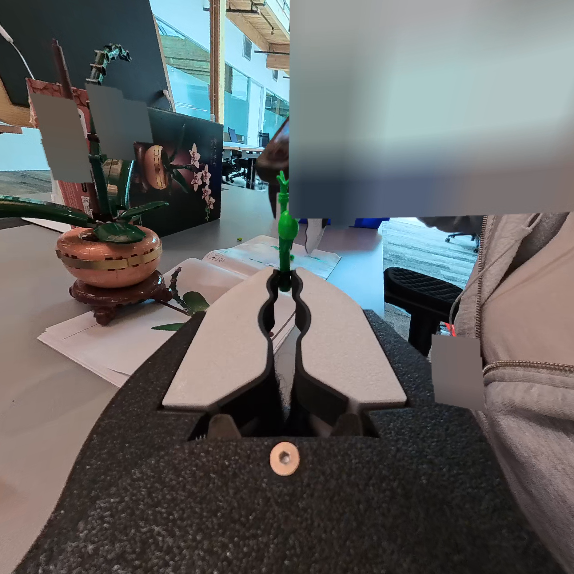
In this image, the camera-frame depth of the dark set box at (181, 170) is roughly 43 centimetres.
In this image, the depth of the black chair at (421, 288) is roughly 50 centimetres.
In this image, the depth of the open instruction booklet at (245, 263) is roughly 37 centimetres.
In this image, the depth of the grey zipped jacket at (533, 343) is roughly 18 centimetres.
